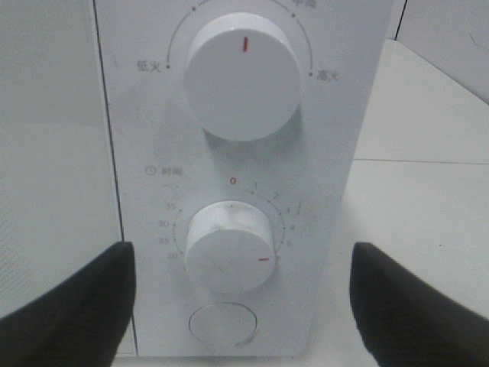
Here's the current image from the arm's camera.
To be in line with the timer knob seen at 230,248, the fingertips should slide five millimetres left.
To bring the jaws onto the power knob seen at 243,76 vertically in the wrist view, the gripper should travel fifty-seven millimetres up.
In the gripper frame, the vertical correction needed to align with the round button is seventy-five millimetres down.
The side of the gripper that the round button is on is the left.
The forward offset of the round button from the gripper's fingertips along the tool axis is fifty-seven millimetres.
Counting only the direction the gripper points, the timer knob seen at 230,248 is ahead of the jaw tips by twenty-eight millimetres.
